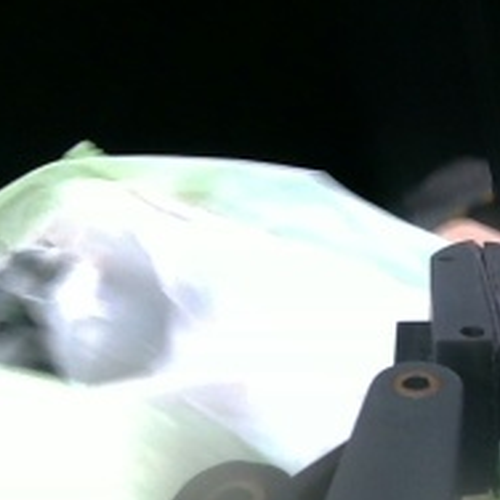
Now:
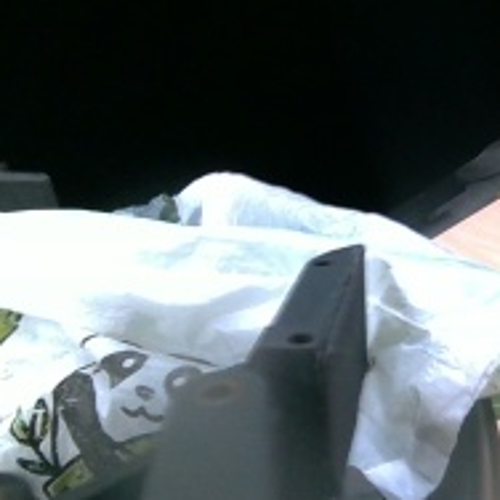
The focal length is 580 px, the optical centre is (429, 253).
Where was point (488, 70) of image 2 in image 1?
[432, 95]
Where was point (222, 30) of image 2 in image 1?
[156, 58]
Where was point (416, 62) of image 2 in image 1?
[359, 88]
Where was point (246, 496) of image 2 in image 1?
on the gripper
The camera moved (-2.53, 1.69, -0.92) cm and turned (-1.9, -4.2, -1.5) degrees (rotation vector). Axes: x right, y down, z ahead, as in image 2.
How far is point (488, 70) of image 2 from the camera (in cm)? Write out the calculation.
Same point in image 1: (432, 95)
Lens distortion: small
With the camera's turn undone = (432, 95) rotated by (1.9, 4.2, 1.5) degrees = (479, 74)
Disparity in x = 479 - 488 = -9 px, too small to triangulate
Depth by eye: about 167.3 cm
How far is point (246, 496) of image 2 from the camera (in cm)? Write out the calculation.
Same point in image 1: it moves with the camera, so can't triangulate
Depth by eye: about 5.4 cm
